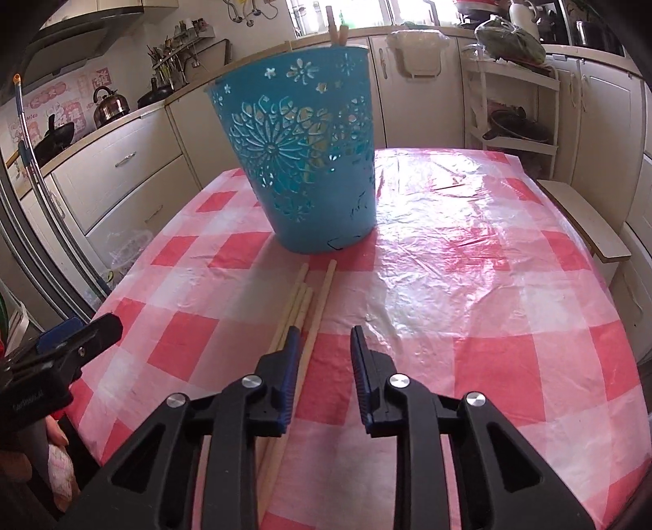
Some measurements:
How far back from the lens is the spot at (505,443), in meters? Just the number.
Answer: 0.046
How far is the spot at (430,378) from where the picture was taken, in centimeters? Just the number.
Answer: 11.7
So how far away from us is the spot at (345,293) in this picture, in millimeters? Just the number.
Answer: 176
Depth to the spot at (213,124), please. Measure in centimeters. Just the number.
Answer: 105.5
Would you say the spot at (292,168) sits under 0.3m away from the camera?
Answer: yes
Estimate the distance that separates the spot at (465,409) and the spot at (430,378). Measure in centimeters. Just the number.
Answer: 5.9
